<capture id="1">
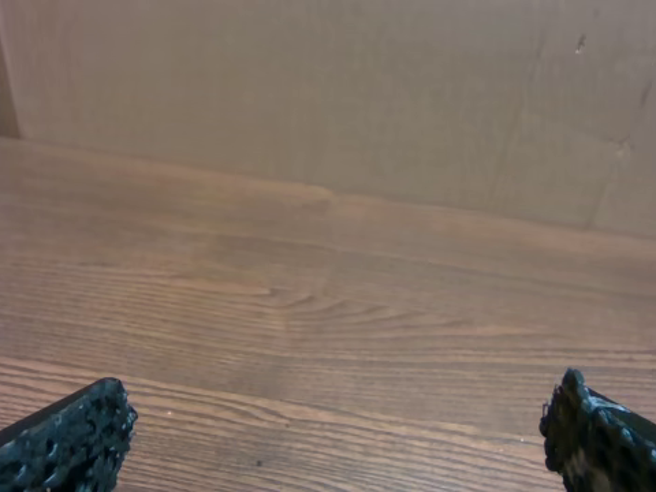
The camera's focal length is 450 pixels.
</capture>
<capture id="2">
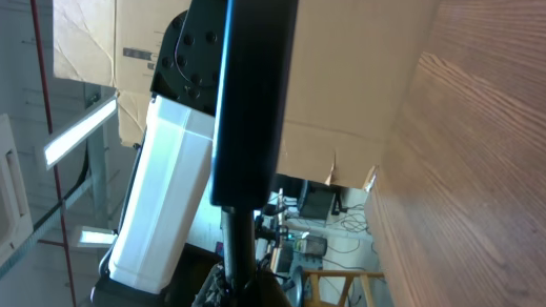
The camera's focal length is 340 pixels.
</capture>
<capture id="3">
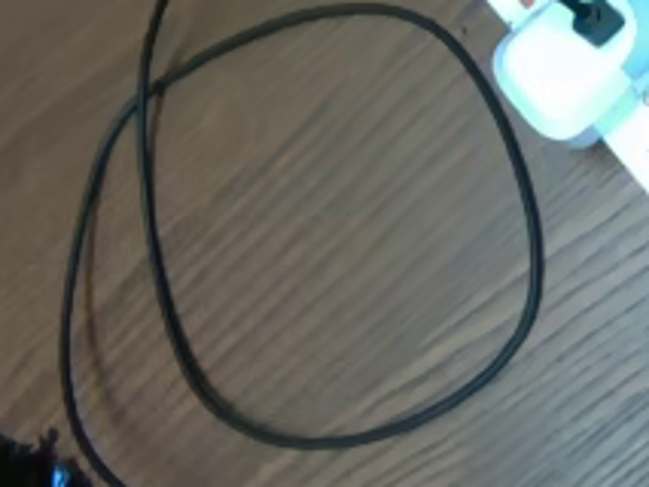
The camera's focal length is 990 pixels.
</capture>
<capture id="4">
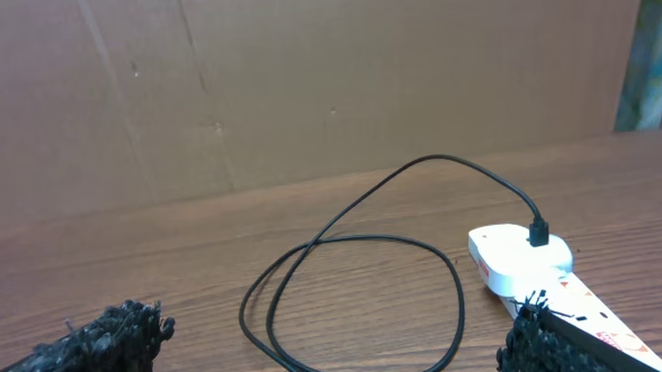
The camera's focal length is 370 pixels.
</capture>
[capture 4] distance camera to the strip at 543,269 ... 28.6 cm.
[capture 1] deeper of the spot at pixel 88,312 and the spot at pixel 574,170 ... The spot at pixel 574,170.
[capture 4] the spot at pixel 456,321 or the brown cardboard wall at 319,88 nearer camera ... The spot at pixel 456,321.
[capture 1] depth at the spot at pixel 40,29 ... 58.5 cm.
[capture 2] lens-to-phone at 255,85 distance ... 6.2 cm.
